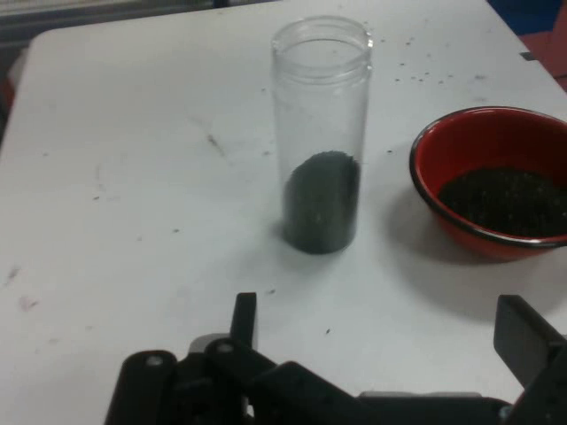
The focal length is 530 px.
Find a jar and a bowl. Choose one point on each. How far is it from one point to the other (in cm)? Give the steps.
Jar: pixel (321, 134), depth ≈ 34.2 cm
Bowl: pixel (460, 141), depth ≈ 46.3 cm
Difference across the image ≈ 12.8 cm
Depth difference = 46.3 - 34.2 = 12.1 cm
Distance = √(difference across the image² + depth difference²) = √(12.8² + 12.1²) = 17.6 cm
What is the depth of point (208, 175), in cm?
51.3
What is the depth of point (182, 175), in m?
0.514
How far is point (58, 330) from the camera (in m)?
0.404
